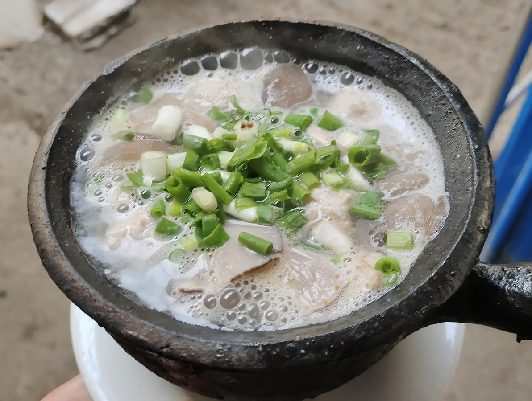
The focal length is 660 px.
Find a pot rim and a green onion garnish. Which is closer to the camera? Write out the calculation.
Pot rim: at (270, 340), depth: about 20.1 cm
Green onion garnish: at (255, 243), depth: about 23.8 cm
Depths: 20.1 < 23.8
Answer: pot rim
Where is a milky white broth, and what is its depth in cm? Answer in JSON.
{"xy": [297, 263], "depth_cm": 23.9}
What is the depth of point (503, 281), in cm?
22.3
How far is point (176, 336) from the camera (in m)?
0.203
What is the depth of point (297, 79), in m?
0.298
